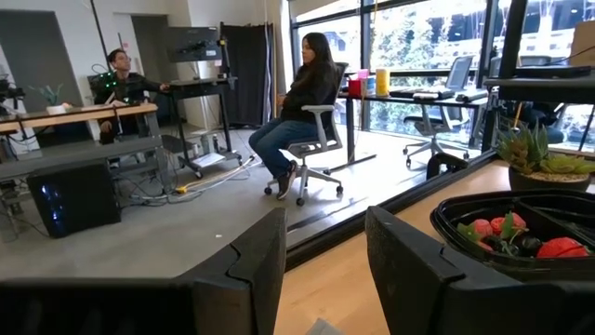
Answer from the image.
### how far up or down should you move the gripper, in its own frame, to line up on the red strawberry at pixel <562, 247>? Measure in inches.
down: 5.2 inches

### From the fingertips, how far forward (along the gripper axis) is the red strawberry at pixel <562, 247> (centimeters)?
18.1 centimeters

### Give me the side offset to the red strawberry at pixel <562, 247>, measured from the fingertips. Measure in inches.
right: 10.8 inches

